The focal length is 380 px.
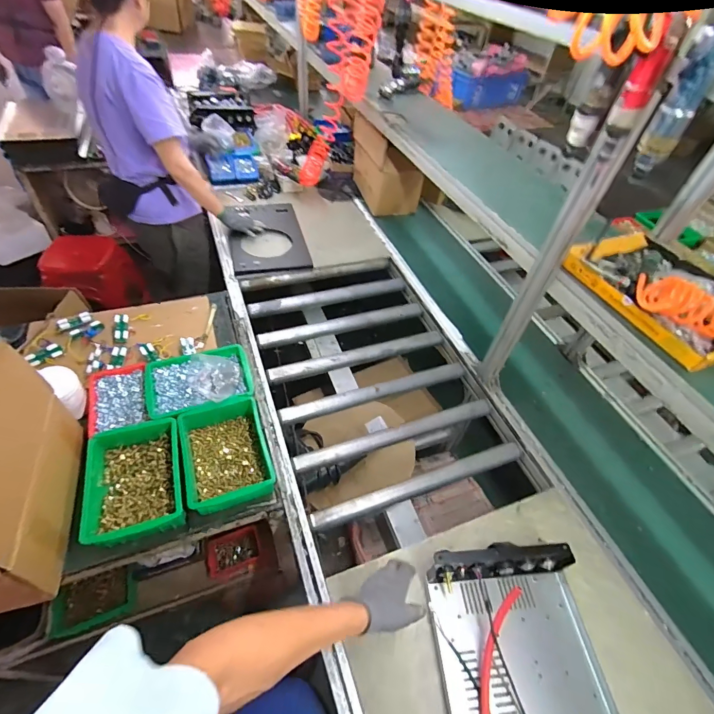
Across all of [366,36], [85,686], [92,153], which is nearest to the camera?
[85,686]

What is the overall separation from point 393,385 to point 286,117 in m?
1.87

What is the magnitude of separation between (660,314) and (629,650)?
2.237ft

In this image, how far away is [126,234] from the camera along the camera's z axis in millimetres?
2095

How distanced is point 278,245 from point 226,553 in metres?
1.12

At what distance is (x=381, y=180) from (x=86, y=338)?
4.236 feet

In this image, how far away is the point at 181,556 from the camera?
1.05 meters

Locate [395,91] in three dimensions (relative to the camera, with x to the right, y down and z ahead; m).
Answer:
(0.160, -1.094, 1.614)

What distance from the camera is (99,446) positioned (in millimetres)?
840

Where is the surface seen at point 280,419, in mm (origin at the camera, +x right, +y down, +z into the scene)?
(-207, 170, 1013)

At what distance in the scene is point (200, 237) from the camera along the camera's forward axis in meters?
1.60

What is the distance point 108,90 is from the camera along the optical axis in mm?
1174

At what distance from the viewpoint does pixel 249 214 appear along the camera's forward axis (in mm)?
1679

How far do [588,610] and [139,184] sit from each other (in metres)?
1.82

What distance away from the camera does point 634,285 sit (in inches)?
28.79

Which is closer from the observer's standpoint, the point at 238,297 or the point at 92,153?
the point at 238,297

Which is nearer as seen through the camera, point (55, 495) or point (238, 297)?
point (55, 495)

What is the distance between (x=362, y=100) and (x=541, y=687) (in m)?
1.86

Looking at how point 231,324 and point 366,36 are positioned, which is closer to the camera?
point 231,324

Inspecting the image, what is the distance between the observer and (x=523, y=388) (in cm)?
119.5

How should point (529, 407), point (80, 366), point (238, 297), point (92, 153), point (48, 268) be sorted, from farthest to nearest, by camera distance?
1. point (92, 153)
2. point (48, 268)
3. point (238, 297)
4. point (529, 407)
5. point (80, 366)

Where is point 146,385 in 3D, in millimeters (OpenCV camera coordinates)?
(-530, 75, 952)

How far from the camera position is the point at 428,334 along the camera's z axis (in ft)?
4.27
